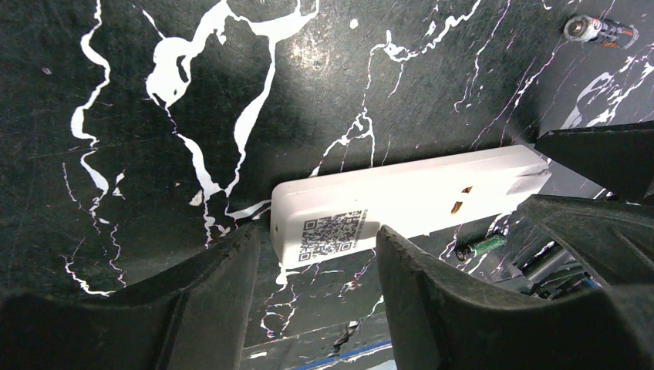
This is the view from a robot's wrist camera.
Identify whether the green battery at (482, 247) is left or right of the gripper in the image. Right
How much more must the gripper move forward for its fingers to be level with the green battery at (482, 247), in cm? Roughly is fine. ~5 cm
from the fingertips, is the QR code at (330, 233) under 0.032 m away Yes
